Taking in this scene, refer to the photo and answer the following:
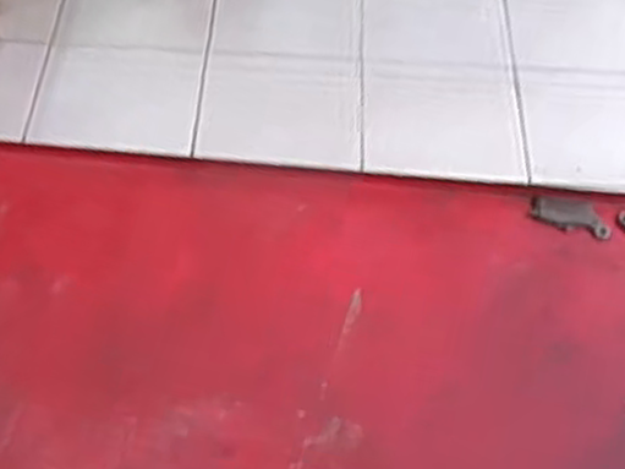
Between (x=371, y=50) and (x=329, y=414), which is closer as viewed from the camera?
(x=329, y=414)

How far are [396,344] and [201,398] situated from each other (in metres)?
0.164

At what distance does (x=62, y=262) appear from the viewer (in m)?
0.823

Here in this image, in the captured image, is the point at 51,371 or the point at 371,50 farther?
the point at 371,50

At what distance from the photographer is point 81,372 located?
76.3 centimetres

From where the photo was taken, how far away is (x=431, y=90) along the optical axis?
121.9 cm

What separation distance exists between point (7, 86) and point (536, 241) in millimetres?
690

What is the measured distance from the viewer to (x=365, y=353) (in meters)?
0.789

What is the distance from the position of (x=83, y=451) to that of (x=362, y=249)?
0.286 m

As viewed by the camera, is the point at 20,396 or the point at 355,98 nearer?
the point at 20,396

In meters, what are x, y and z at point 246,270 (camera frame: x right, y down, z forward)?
(-0.056, 0.030, 0.829)

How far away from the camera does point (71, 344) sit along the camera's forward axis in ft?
2.549

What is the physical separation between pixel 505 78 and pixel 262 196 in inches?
18.85

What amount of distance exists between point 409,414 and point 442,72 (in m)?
0.601

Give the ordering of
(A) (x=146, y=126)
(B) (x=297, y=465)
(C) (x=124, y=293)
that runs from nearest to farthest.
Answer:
1. (B) (x=297, y=465)
2. (C) (x=124, y=293)
3. (A) (x=146, y=126)

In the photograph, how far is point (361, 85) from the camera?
1.220 metres

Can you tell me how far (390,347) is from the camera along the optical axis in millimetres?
794

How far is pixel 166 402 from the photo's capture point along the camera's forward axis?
751 mm

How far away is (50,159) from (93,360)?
0.220 m

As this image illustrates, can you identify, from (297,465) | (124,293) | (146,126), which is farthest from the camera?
(146,126)

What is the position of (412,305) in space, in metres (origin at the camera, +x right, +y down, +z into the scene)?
(0.085, 0.060, 0.819)

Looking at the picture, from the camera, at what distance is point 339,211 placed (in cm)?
88.2

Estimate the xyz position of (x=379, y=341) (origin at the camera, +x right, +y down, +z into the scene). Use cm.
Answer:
(5.5, 8.7, 79.7)
